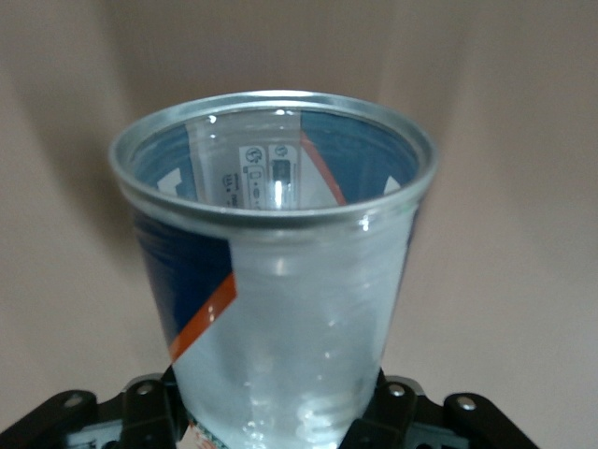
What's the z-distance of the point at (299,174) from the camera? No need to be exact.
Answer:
135 mm
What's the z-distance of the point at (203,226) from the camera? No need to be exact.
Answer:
71 mm
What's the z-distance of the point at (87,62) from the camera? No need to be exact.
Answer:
110 mm
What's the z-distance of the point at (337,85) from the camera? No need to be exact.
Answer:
124 mm
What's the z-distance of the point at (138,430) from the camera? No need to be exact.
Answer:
87 mm
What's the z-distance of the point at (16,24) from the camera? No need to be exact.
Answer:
103 mm
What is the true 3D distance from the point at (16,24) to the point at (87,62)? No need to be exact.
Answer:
19 mm
